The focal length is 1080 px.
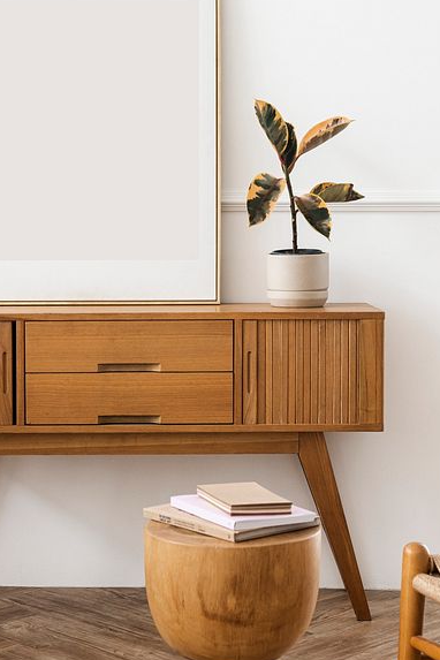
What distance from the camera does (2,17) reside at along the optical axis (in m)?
2.85

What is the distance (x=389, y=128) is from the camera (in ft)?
9.67

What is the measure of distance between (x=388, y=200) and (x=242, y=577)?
1557 millimetres

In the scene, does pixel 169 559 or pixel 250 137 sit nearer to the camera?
pixel 169 559

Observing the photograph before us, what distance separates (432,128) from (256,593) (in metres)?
1.70

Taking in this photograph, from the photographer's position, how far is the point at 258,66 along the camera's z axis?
9.61ft

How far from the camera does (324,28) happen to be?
2.93m

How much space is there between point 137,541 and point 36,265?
2.66ft

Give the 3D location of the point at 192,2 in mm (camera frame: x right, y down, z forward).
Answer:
(-72, -880, 2876)

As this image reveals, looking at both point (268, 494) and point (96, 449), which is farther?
point (96, 449)

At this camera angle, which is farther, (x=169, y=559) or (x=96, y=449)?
(x=96, y=449)

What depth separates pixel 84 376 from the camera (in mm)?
2598

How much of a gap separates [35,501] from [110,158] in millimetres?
961

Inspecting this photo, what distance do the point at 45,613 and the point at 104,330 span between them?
0.75 m

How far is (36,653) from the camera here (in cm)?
245

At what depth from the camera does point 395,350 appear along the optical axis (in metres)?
3.00

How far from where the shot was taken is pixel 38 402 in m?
2.59

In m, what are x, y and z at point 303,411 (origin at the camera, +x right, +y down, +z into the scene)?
(0.20, 0.20, 2.64)

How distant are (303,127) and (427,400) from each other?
2.70 feet

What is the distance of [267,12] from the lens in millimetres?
2924

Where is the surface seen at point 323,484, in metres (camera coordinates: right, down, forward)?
(0.26, 0.39, 2.75)
